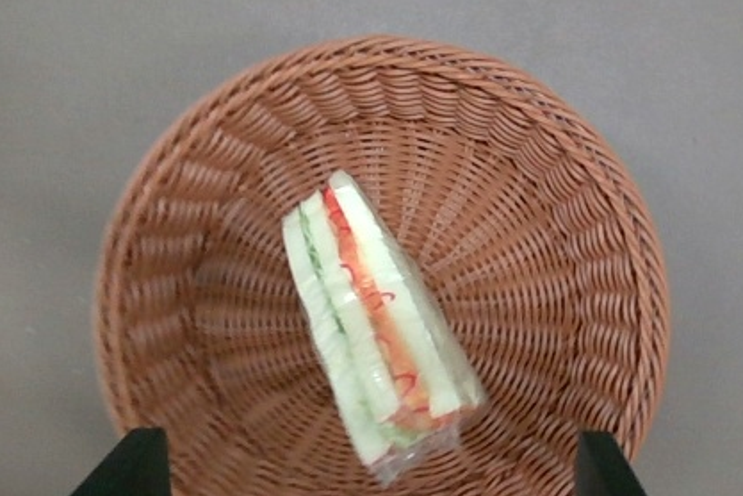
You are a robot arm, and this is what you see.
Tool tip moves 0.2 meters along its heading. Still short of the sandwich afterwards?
no
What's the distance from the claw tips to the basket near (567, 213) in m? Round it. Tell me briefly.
Straight-line range from the fingertips to the basket: 0.24 meters.
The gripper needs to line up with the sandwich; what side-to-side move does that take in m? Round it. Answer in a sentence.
In the left-right direction, the sandwich is displaced from the claw by 0.01 meters to the left.
